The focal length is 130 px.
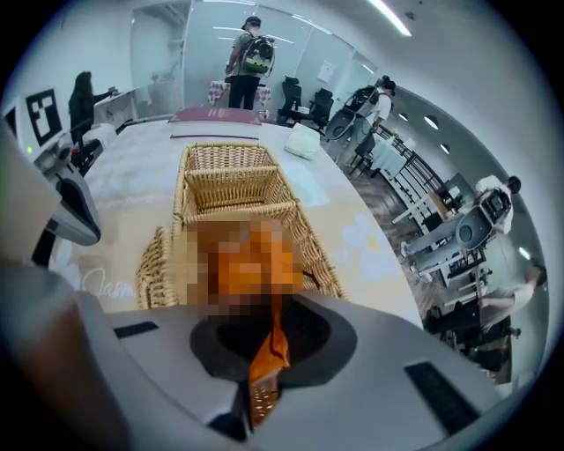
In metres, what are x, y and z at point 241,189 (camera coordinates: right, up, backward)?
(-0.057, 0.048, -0.184)

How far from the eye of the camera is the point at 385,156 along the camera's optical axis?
184.2 cm

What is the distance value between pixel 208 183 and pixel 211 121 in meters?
0.29

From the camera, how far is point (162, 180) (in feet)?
0.69

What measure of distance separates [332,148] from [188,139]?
70.87 inches

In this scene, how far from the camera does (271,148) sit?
0.38 m

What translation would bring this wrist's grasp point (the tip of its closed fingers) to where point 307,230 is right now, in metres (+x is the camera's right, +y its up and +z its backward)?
(0.036, 0.045, -0.033)

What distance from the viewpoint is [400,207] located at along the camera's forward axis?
220.4cm

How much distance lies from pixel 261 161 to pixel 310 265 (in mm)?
179

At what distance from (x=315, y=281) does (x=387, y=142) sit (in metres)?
2.99

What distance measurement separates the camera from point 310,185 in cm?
32.7

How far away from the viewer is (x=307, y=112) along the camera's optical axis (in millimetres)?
2245

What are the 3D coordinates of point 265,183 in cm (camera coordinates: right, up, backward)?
(-2.2, 5.9, -19.3)

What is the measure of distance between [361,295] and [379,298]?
52 mm

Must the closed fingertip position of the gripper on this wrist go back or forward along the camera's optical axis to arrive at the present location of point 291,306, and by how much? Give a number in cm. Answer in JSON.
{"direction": "back", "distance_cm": 1.9}

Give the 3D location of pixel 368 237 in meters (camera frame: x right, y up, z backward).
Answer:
(0.214, -0.034, -0.288)

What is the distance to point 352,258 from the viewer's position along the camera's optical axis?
241 mm

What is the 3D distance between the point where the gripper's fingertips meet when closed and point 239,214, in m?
0.07

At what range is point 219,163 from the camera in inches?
7.55

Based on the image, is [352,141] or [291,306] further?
[352,141]

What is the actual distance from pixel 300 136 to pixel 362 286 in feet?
1.39

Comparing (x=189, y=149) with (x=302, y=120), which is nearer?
(x=189, y=149)

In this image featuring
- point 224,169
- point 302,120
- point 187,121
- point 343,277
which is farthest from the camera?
point 302,120

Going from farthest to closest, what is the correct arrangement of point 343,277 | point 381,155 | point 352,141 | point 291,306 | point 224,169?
point 381,155, point 352,141, point 343,277, point 224,169, point 291,306

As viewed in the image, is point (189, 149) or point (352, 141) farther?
point (352, 141)

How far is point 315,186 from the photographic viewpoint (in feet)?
1.08

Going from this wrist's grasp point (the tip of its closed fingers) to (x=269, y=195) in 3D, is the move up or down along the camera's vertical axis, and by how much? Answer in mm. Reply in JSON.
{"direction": "up", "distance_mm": 97}
